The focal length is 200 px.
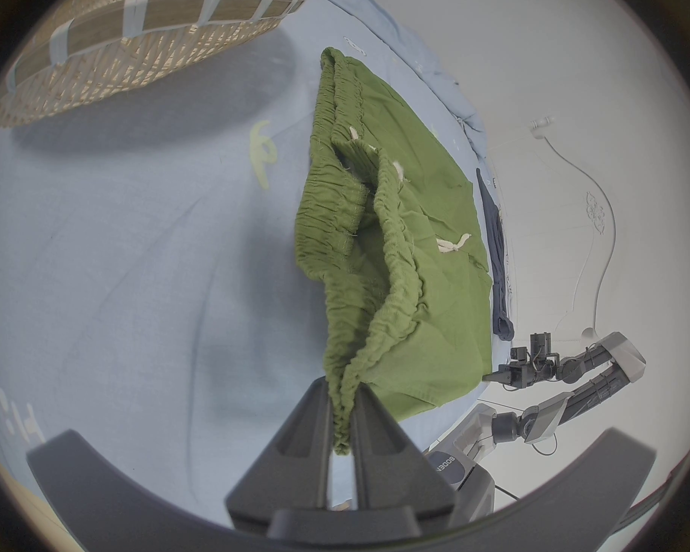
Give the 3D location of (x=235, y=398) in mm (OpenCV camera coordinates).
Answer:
(-61, 69, 88)

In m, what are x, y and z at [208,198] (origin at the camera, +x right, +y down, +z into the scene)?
(-0.076, -0.044, 0.091)

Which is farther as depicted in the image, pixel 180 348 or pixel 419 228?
pixel 419 228

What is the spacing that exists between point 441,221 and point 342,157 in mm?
160

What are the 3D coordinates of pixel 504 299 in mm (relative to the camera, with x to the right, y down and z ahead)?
(609, 88, 620)

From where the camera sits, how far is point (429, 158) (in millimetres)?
208

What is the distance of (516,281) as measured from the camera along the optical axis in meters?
0.807

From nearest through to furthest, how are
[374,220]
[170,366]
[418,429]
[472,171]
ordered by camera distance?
[170,366]
[374,220]
[418,429]
[472,171]

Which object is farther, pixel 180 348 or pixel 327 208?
pixel 327 208

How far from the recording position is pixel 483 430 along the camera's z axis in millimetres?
351

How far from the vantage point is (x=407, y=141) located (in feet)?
0.597

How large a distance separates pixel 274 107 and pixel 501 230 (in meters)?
0.937

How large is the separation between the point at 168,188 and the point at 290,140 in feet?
0.304

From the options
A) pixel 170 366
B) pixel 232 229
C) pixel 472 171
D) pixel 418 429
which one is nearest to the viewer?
pixel 170 366

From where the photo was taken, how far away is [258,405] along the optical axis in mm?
96

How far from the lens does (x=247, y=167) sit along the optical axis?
4.17 inches

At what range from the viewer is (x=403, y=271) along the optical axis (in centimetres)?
9.1

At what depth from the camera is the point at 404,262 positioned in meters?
0.095

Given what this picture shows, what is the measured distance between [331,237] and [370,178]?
0.053m

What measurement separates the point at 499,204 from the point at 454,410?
1.137 meters

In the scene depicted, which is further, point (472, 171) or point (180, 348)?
point (472, 171)

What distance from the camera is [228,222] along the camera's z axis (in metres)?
0.098
